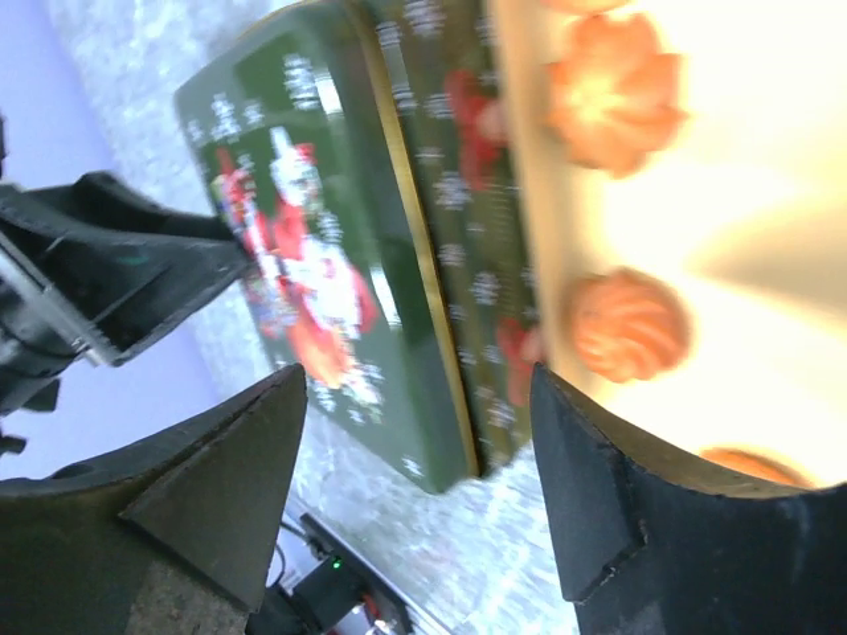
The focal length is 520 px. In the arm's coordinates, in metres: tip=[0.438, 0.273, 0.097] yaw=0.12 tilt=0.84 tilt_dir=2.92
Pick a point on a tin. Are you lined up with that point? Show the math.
Tin: pixel (289, 122)
Where the gripper would land if lowered straight down: (523, 311)
Gap right in the image ≈ -0.071 m
Gap up in the image ≈ 0.056 m
Image right, in the arm's axes = (cos(yaw), sin(yaw)) = (cos(0.12), sin(0.12)) = (0.993, 0.120)
Image up, in the arm's axes = (-sin(yaw), cos(yaw)) = (-0.120, 0.993)
Move = gap right × image right + gap up × image up = -0.071 × (0.993, 0.120) + 0.056 × (-0.120, 0.993) = (-0.077, 0.047) m
New position = tip + move = (0.438, 0.273) + (-0.077, 0.047) = (0.361, 0.320) m
Distance to move = √((-0.077)² + 0.047²) = 0.090 m
Lined up (within 0.02 m)? 0.090 ≥ 0.02, so no
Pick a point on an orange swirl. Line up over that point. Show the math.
Orange swirl: pixel (627, 320)
Where the gripper would land if lowered straight down: (523, 311)
Gap right in the image ≈ 0.027 m
Gap up in the image ≈ -0.001 m
Image right, in the arm's axes = (cos(yaw), sin(yaw)) = (cos(0.12), sin(0.12)) = (0.993, 0.120)
Image up, in the arm's axes = (-sin(yaw), cos(yaw)) = (-0.120, 0.993)
Move = gap right × image right + gap up × image up = 0.027 × (0.993, 0.120) + (-0.001) × (-0.120, 0.993) = (0.027, 0.002) m
New position = tip + move = (0.438, 0.273) + (0.027, 0.002) = (0.465, 0.275) m
Distance to move = √(0.027² + 0.002²) = 0.027 m
Lined up before moving (within 0.02 m)? 0.027 ≥ 0.02, so no
